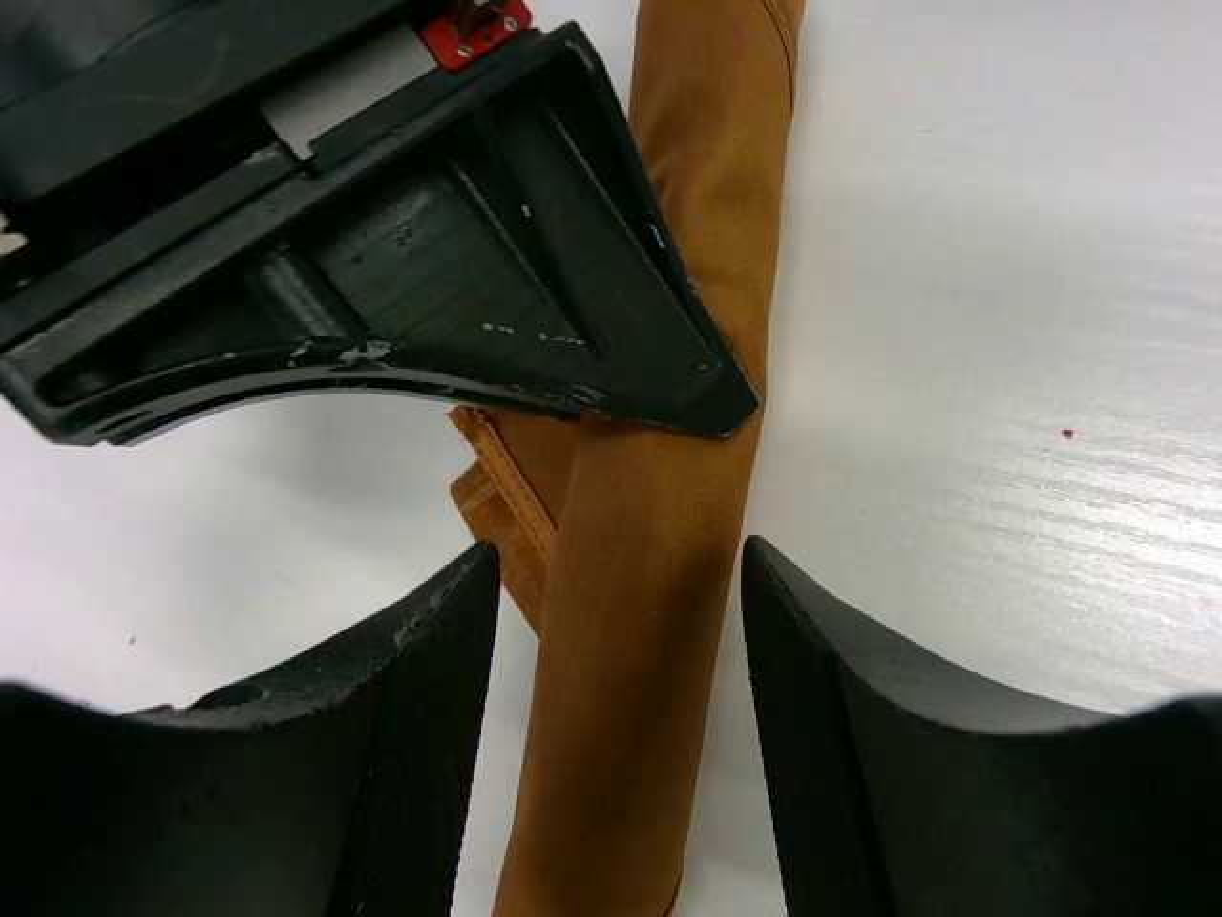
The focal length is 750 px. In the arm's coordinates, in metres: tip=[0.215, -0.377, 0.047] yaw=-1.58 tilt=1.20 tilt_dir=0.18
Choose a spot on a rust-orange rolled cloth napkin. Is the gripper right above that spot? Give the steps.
Rust-orange rolled cloth napkin: at (640, 648)
Going straight down, the gripper lands at: (619, 557)
Error right in the picture ~ 0.002 m
Error up in the picture ~ -0.018 m
Picture right, in the arm's axes = (cos(yaw), sin(yaw)) = (cos(-1.58), sin(-1.58)) = (-0.009, -1.000)
Picture up, in the arm's axes = (-sin(yaw), cos(yaw)) = (1.000, -0.009)
Move = error right * picture right + error up * picture up = 0.002 * (-0.009, -1.000) + (-0.018) * (1.000, -0.009) = (-0.018, -0.002) m
New position = tip + move = (0.215, -0.377) + (-0.018, -0.002) = (0.197, -0.379) m
Distance to move = sqrt((-0.018)**2 + (-0.002)**2) = 0.018 m
Lined up (within 0.02 m)? 0.018 < 0.02, so yes
